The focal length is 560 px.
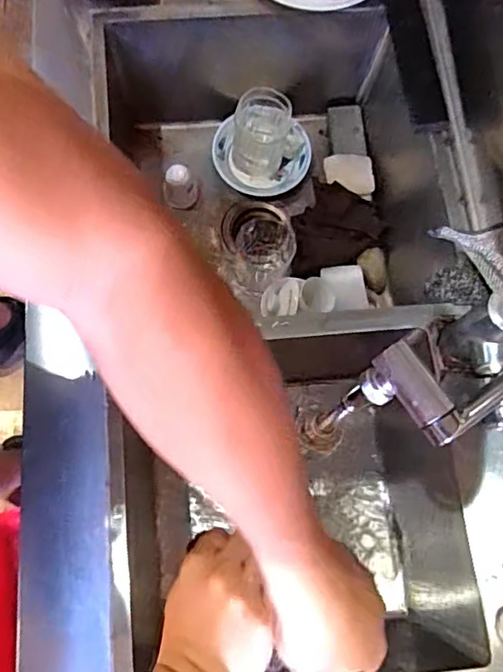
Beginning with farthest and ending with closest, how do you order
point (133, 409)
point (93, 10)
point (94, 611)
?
point (93, 10)
point (94, 611)
point (133, 409)

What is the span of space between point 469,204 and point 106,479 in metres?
0.511

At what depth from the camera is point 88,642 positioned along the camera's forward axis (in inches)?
19.83

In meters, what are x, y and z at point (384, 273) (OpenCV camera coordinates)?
(0.193, -0.090, 0.836)

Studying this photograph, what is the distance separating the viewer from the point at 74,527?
53.1 cm

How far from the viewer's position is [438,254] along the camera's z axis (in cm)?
81.7

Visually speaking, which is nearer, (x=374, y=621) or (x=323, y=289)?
(x=374, y=621)

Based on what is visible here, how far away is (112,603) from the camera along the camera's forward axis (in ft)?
1.698

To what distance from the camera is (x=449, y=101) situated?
70.6 centimetres

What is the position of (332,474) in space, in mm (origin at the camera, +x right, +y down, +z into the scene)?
(111, 193, 781)

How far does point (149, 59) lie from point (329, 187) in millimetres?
310

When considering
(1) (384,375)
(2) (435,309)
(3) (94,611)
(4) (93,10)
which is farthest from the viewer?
(4) (93,10)

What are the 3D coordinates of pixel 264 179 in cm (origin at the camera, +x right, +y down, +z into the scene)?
(1.9, -23.8, 87.5)

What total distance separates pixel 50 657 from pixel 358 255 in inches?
24.51

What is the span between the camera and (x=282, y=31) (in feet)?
2.658

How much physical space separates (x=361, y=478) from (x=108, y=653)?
0.395 m

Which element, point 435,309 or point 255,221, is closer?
point 435,309

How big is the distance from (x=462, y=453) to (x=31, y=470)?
1.443 ft

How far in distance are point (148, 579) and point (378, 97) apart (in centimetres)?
75.5

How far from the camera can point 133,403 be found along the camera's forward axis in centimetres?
30.9

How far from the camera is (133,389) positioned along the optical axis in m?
0.302

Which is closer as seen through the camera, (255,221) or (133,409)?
(133,409)

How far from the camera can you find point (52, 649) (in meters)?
0.505
